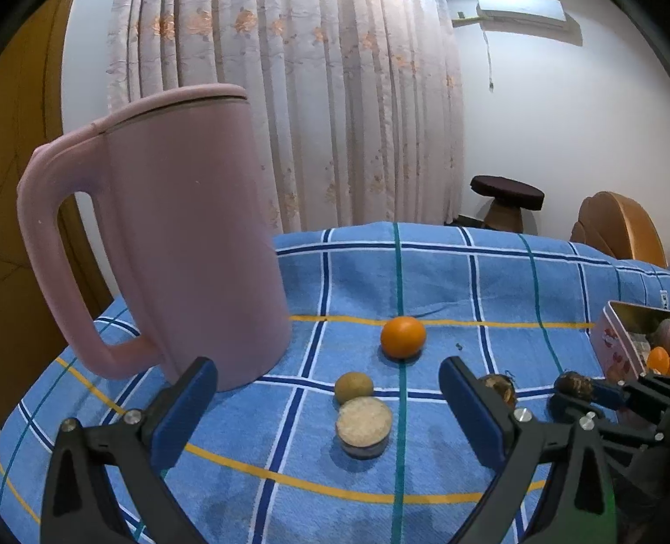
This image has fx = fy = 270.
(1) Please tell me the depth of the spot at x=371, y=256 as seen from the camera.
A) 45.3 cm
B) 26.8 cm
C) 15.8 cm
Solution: B
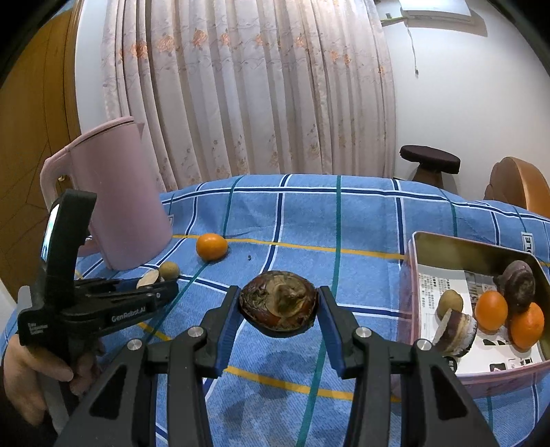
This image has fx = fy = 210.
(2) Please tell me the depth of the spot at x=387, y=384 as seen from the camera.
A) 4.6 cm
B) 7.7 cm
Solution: A
